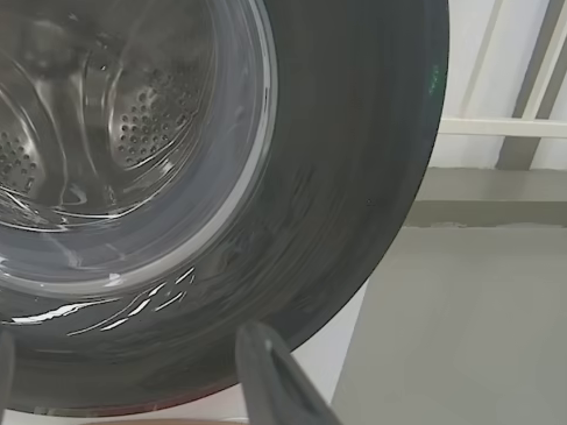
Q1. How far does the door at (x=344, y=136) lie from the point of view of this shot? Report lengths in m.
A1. 0.475m.

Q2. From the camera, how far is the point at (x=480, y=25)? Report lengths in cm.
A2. 176.6cm.

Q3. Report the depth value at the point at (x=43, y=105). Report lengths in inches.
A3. 18.5in.

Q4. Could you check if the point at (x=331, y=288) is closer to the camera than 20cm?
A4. No.

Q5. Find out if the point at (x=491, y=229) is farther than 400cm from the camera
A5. No.

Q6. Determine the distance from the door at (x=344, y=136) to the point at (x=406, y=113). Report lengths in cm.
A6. 4.8cm.

